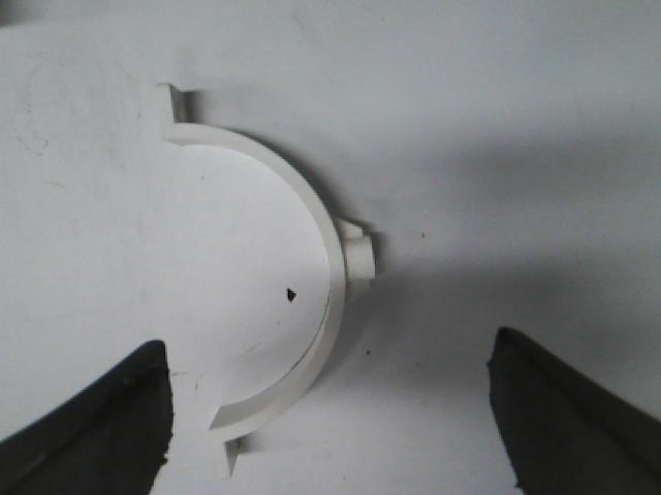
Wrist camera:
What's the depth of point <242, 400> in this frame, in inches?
approx. 8.6 inches
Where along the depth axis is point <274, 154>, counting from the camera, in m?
approx. 0.194 metres
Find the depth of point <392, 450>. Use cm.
approx. 22.1 centimetres
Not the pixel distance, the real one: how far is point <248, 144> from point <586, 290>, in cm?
approx. 15.4 centimetres
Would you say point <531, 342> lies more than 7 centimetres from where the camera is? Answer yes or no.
yes
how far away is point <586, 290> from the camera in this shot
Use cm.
approx. 21.8 centimetres
